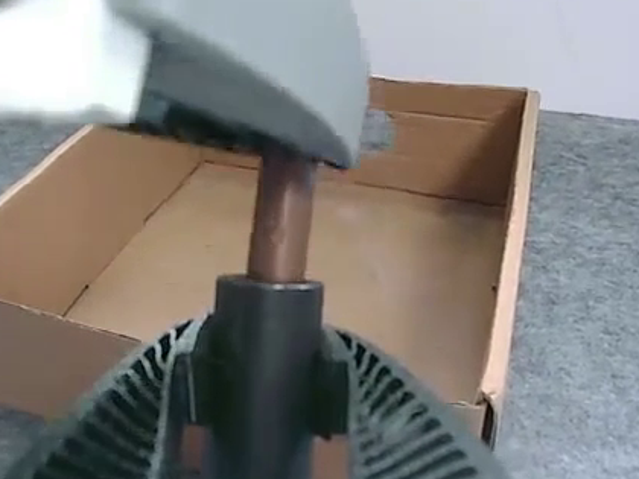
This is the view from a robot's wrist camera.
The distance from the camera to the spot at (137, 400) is 10 cm.
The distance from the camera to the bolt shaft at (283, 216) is 12 cm.
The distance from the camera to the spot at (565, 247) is 33 cm.
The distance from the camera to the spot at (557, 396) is 26 cm.
